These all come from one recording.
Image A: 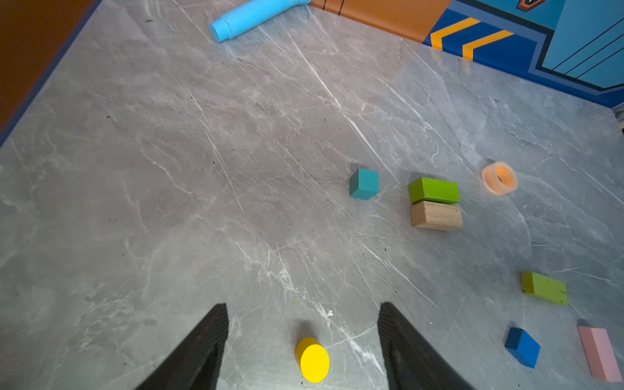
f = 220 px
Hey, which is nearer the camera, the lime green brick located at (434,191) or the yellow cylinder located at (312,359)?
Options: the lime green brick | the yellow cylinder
the yellow cylinder
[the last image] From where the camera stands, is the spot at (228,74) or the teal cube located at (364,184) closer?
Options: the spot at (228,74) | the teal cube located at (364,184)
the teal cube located at (364,184)
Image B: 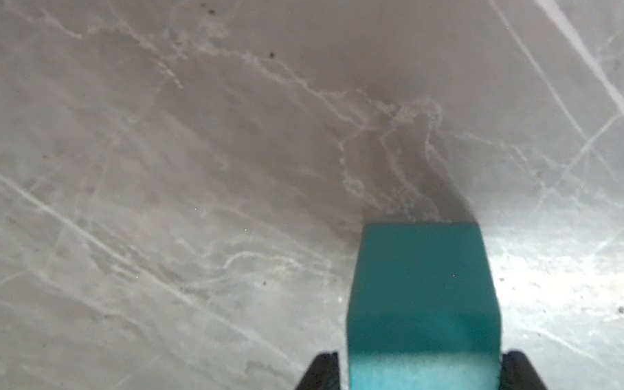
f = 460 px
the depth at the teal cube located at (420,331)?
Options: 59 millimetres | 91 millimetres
91 millimetres
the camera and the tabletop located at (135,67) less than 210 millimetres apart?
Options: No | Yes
Yes
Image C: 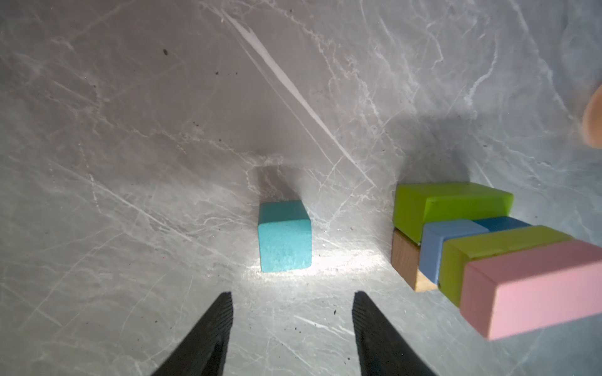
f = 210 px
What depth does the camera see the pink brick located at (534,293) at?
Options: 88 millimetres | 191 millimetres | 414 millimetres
88 millimetres
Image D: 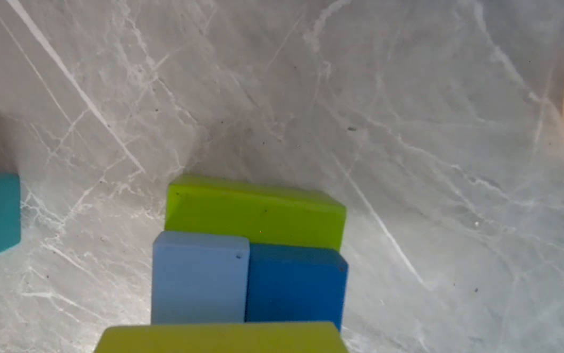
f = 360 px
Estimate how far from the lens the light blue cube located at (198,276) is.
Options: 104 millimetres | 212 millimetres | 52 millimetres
104 millimetres
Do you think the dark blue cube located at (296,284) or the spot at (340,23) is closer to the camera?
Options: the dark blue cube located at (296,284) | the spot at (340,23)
the dark blue cube located at (296,284)
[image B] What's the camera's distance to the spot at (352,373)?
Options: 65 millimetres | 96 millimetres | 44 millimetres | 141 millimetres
96 millimetres
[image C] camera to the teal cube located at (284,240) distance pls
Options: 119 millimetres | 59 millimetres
119 millimetres
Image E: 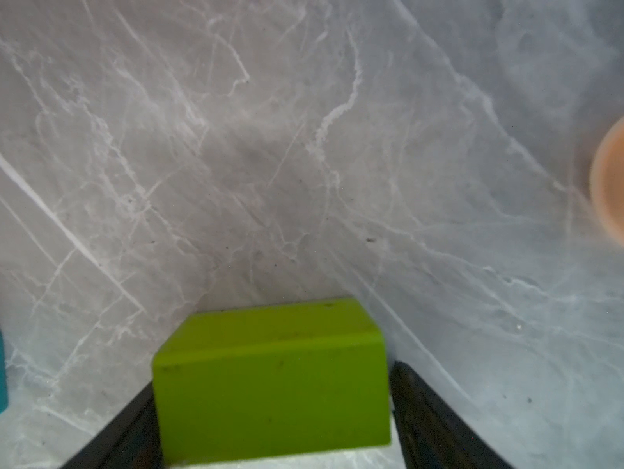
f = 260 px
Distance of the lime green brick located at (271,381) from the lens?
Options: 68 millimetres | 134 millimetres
68 millimetres
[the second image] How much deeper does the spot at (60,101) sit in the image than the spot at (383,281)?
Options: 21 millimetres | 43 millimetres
21 millimetres
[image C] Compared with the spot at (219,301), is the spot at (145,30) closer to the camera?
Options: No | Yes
No
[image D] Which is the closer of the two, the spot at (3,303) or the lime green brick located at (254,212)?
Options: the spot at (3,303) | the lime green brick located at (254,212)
the lime green brick located at (254,212)
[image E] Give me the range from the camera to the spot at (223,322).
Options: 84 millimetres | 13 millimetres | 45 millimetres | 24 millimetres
84 millimetres
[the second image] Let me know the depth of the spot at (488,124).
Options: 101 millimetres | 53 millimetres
101 millimetres
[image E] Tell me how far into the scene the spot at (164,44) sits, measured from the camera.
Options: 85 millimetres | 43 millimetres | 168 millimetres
85 millimetres
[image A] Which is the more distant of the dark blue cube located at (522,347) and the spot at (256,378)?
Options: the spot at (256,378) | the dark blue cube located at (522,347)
the dark blue cube located at (522,347)
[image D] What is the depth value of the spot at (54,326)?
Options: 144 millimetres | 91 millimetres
144 millimetres
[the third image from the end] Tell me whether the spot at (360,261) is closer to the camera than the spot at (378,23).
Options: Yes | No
No
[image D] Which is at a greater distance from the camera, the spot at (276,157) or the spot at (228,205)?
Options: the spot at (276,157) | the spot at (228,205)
the spot at (276,157)
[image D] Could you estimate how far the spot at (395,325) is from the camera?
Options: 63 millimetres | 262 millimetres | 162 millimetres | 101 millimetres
162 millimetres
